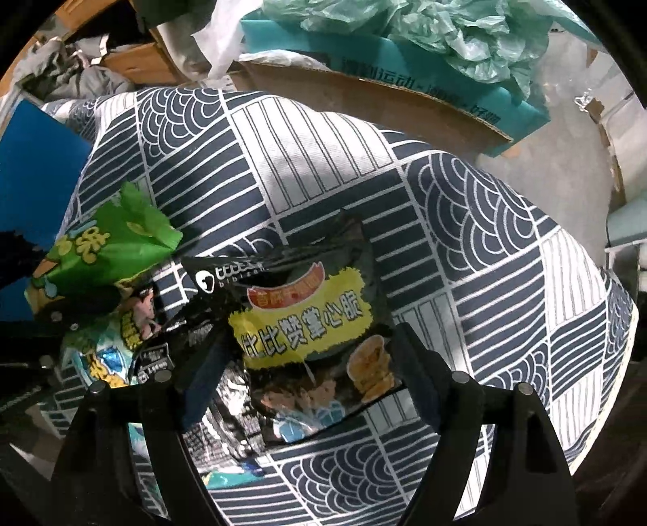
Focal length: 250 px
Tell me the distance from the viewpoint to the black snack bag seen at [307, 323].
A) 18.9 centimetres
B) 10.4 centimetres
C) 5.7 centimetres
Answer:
B
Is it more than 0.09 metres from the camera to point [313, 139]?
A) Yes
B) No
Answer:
A
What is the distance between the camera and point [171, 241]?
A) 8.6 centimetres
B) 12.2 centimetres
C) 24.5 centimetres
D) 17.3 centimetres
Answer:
B
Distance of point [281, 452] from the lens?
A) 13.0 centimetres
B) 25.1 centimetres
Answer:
A
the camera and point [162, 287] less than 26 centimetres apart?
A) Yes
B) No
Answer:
A
